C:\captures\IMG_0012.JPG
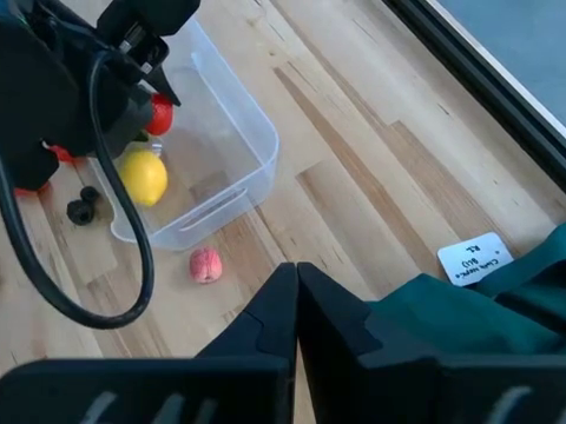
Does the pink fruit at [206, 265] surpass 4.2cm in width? no
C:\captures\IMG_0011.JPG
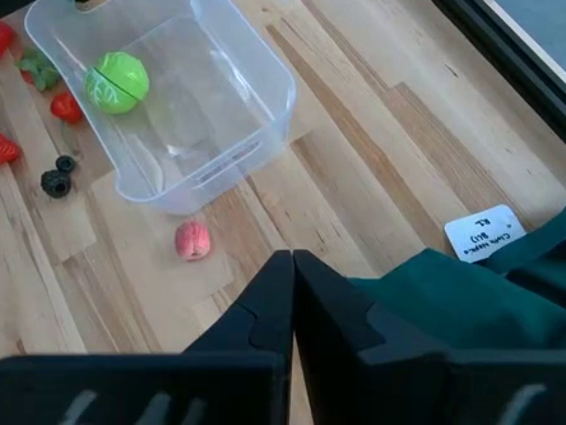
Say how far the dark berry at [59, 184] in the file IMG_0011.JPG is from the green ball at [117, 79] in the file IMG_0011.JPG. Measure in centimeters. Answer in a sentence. The distance of the dark berry at [59, 184] in the file IMG_0011.JPG from the green ball at [117, 79] in the file IMG_0011.JPG is about 10.4cm.
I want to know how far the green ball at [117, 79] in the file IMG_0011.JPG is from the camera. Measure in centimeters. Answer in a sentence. The camera is separated from the green ball at [117, 79] in the file IMG_0011.JPG by 35.6cm.
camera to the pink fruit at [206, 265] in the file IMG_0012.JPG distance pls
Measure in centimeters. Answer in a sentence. Looking through the camera, the pink fruit at [206, 265] in the file IMG_0012.JPG is about 33.0cm away.
